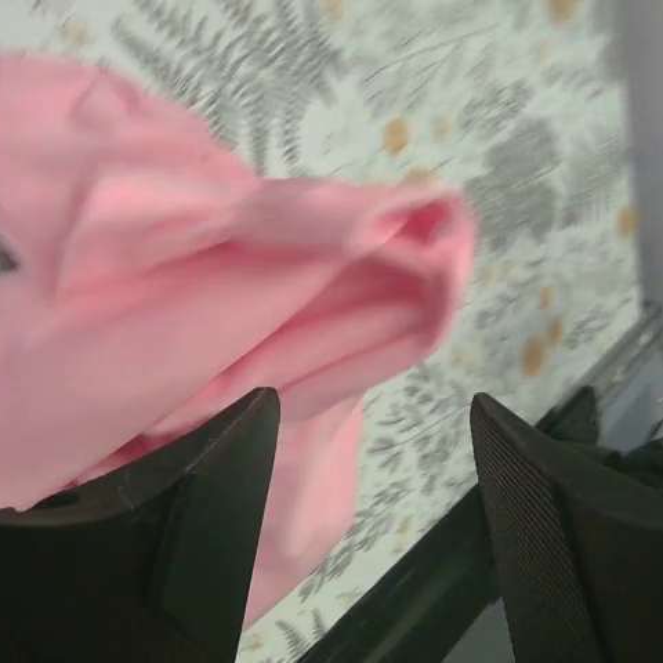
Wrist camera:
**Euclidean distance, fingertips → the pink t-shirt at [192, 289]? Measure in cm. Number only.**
9

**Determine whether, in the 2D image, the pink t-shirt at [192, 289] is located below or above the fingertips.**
above

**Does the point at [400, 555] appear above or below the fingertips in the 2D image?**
below

